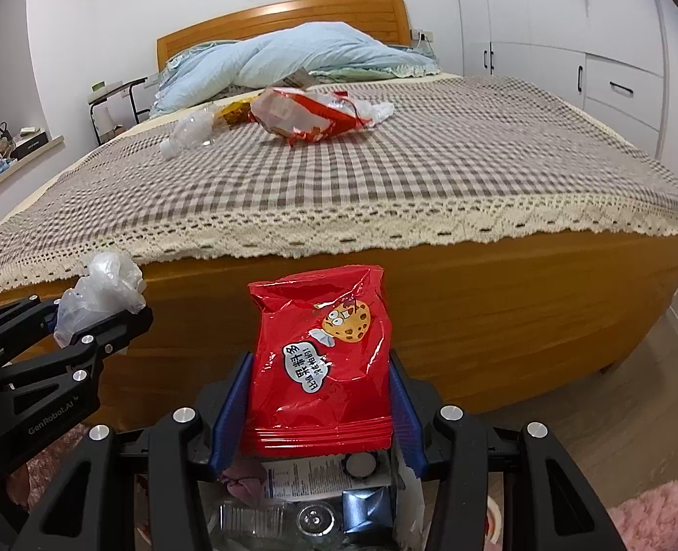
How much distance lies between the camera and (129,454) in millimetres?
56

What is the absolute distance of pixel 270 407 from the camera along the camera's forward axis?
0.100 m

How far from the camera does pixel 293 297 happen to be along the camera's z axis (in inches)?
4.97

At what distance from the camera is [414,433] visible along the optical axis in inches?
2.94

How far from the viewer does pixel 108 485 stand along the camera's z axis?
0.043 metres

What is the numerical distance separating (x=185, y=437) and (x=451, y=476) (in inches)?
2.71

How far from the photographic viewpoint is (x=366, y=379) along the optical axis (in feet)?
0.347

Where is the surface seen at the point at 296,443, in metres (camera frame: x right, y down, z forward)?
(-0.014, 0.060, 0.095)

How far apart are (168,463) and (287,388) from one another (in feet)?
0.181

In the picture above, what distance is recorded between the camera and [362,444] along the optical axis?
0.097m

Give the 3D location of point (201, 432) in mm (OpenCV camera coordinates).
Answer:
(-38, 44, 69)

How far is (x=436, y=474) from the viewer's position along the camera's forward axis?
0.212 feet

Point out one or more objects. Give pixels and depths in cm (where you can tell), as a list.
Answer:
- flat red foil cookie packet (321, 352): 11.1 cm
- crushed clear plastic bottle (191, 132)
- torn red-and-white snack bag (309, 112)
- open translucent trash bag (306, 518)

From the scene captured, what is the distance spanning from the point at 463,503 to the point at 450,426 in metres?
0.026

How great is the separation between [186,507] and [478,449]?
7.0cm
